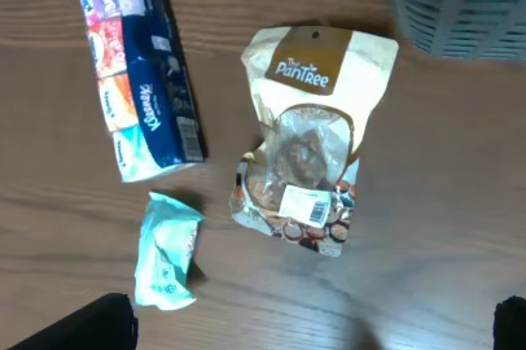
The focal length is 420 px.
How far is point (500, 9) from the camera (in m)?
0.22
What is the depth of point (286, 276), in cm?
44.7
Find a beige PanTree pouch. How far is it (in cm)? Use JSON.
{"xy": [319, 69], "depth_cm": 39.0}
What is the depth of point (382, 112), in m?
0.43
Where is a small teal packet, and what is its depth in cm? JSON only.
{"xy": [172, 219], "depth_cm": 42.5}
